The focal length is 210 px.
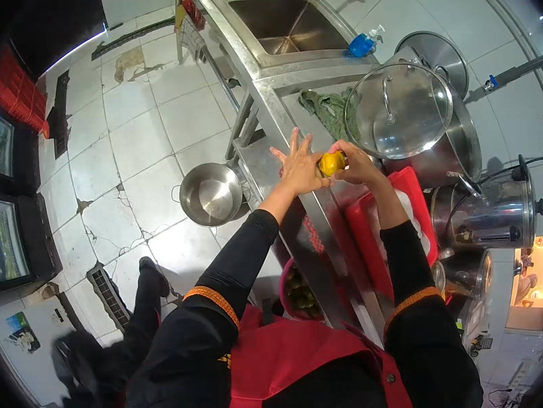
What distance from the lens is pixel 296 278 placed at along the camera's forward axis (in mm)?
976

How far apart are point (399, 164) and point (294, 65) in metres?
0.415

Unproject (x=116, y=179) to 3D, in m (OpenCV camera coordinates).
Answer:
(-0.988, -0.158, 1.056)

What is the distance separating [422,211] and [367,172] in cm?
27.6

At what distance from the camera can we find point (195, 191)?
1.168 m

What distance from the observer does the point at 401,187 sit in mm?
486

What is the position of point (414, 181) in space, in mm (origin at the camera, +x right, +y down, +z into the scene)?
(376, -60, 456)

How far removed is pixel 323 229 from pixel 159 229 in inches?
40.16

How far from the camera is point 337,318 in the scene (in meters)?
0.797

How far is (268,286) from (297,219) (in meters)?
0.621

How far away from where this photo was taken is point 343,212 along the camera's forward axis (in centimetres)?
47.9

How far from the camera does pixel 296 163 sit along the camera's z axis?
421mm

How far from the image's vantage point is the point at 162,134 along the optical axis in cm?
118.6

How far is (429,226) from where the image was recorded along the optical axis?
46.2 centimetres

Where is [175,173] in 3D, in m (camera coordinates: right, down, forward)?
(-0.600, -0.186, 1.198)

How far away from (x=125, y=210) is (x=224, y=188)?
658 millimetres

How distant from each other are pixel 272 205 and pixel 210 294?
0.633 feet

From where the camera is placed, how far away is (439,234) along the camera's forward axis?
0.492 m
